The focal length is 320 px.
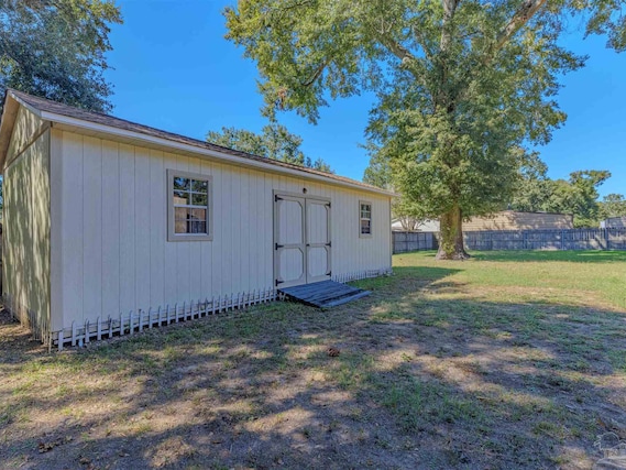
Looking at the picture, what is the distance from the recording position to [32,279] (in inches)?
186

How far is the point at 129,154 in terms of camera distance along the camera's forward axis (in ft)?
15.3

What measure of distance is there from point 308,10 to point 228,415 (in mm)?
15921

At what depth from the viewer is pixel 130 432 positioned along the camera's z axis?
228 centimetres

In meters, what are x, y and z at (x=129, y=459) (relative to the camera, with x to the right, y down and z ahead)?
(-1.15, 1.41, 1.99)

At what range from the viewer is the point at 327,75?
16.7 m

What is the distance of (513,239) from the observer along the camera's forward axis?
23.9m

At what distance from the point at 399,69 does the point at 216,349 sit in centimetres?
1595

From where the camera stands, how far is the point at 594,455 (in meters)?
2.08

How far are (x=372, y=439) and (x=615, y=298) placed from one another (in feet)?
23.7

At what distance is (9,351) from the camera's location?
3931 millimetres

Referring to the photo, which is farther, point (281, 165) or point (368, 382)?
point (281, 165)

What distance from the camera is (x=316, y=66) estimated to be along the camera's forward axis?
628 inches

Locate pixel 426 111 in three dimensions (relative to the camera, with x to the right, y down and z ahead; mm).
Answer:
(5181, -5648, 14927)

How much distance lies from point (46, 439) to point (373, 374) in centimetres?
268

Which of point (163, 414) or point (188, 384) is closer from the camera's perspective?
point (163, 414)

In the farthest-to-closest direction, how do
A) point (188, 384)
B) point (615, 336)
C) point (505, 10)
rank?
point (505, 10) → point (615, 336) → point (188, 384)

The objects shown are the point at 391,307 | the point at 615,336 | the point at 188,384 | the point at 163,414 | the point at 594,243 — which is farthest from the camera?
the point at 594,243

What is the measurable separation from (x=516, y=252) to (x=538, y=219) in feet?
28.1

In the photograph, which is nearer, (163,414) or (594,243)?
(163,414)

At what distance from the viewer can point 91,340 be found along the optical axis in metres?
4.28

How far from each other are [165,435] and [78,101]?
11025 mm

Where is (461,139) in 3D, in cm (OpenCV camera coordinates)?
(611, -395, 1347)
